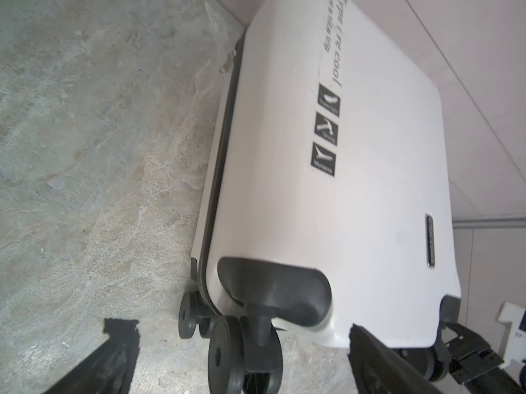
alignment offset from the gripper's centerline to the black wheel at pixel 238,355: left: 0.3 cm / down: 7.0 cm
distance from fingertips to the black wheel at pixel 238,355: 7.8 cm
